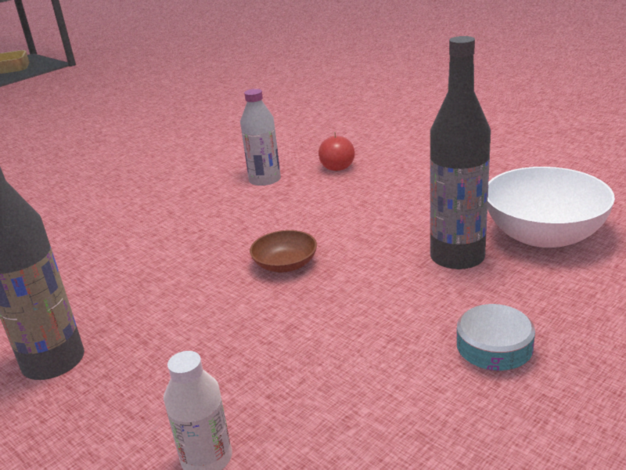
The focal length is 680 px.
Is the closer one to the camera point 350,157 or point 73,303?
point 73,303

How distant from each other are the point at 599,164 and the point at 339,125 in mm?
518

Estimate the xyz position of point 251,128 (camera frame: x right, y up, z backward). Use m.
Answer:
(-0.104, 0.180, -1.158)

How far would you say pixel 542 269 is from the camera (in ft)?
3.00

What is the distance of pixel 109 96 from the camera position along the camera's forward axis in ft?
5.72

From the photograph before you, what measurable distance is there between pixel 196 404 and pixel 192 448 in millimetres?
52

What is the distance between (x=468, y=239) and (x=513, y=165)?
34.4 centimetres

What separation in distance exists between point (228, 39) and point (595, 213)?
58.04 inches

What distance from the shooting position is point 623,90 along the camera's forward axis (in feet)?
4.79

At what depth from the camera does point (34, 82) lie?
1918mm

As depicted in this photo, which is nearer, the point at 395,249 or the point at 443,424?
the point at 443,424

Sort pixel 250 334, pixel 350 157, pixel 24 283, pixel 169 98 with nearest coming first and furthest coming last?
1. pixel 24 283
2. pixel 250 334
3. pixel 350 157
4. pixel 169 98

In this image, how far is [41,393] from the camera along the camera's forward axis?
2.578 ft

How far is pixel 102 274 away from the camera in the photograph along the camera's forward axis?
39.34 inches

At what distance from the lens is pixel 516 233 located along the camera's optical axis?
3.040 ft

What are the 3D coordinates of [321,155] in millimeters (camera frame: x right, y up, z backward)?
(15, 141, -1214)

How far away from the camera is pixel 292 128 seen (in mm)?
1441
